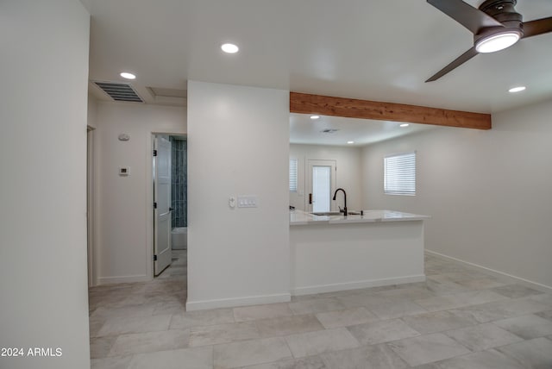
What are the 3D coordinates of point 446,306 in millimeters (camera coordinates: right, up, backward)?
(1973, -1414, -2811)

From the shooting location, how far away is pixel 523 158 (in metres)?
3.42

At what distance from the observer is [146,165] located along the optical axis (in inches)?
140

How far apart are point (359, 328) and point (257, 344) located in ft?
3.30

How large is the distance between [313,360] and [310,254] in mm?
1356

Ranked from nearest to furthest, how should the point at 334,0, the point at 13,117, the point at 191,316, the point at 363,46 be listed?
the point at 13,117
the point at 334,0
the point at 363,46
the point at 191,316

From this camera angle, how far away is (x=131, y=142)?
139 inches

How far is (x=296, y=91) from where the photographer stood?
2975 millimetres

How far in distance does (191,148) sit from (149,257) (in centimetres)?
196

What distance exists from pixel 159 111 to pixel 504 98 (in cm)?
471

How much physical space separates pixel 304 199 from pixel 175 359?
16.7 feet

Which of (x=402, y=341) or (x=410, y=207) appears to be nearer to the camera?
(x=402, y=341)

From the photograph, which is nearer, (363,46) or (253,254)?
(363,46)

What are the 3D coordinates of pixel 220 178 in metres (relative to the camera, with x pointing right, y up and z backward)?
(-0.63, 0.07, -2.76)

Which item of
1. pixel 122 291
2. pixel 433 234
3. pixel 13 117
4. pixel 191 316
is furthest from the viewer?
pixel 433 234

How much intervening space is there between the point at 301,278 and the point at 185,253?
3.00 m

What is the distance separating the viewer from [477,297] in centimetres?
303

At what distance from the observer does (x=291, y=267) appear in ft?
10.2

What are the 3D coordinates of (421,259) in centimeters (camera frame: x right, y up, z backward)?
(218, -113, -364)

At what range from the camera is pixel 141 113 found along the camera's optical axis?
3535 millimetres

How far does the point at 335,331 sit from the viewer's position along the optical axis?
7.55 ft

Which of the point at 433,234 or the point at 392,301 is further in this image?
the point at 433,234

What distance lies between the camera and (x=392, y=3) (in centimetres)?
152
